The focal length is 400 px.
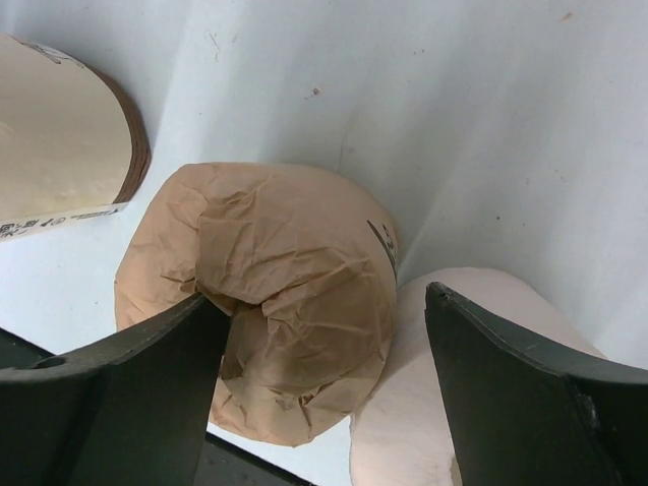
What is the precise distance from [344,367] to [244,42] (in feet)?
0.657

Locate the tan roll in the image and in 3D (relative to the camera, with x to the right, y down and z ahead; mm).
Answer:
[295,253], at (-8, 3, 117)

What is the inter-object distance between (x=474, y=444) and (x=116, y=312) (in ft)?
0.404

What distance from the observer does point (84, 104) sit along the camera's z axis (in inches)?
8.29

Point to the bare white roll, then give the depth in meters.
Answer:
(401, 407), 0.145 meters

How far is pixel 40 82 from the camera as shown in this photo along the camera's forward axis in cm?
18.8

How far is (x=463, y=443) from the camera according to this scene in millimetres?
107

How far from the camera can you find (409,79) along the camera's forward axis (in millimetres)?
219

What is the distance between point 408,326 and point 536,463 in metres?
0.090

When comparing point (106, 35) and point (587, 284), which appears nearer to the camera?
point (587, 284)

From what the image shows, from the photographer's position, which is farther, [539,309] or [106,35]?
[106,35]

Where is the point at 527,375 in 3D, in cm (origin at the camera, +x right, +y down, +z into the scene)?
(3.8, 2.5, 7.2)

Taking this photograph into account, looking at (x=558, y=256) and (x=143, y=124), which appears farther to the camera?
(x=143, y=124)

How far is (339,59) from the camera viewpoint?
22.5cm

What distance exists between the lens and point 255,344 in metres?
0.118

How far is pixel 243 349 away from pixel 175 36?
21.2 centimetres

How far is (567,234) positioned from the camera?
216 millimetres

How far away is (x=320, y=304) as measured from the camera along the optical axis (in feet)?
0.388

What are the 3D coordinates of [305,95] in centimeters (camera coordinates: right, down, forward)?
(-1.1, -8.7, 23.3)
